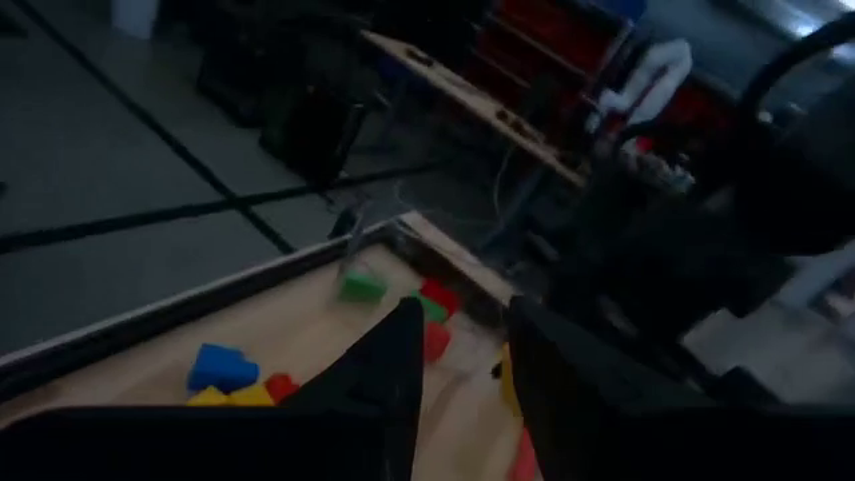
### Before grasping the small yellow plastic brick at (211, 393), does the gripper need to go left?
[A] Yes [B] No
[A] Yes

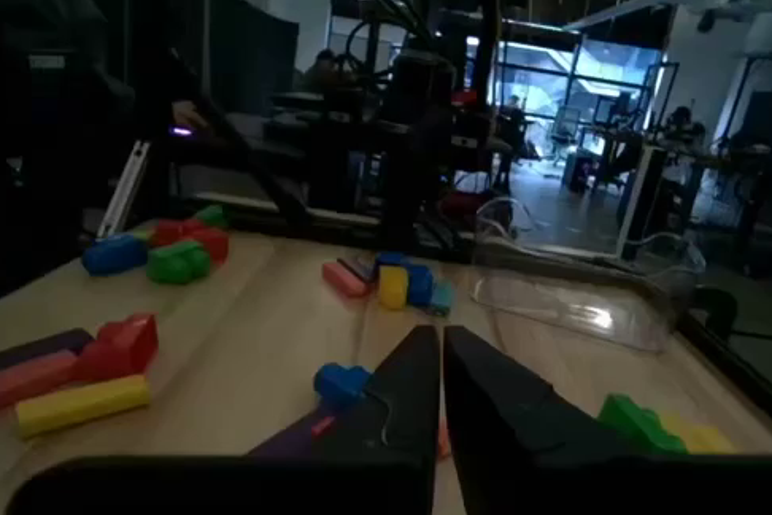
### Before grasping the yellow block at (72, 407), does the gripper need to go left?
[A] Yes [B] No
[A] Yes

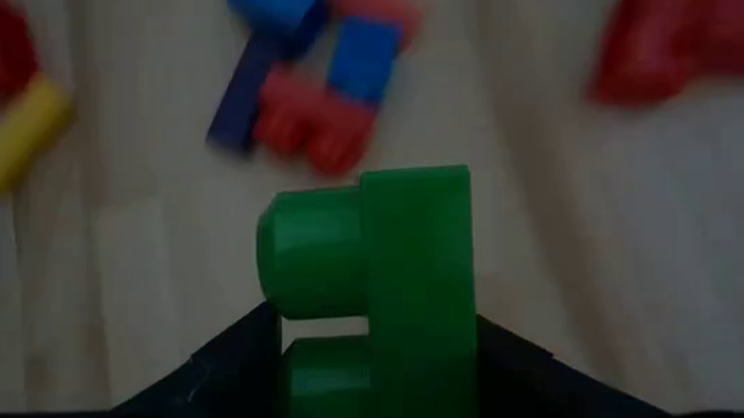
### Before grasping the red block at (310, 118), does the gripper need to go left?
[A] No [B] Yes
[B] Yes

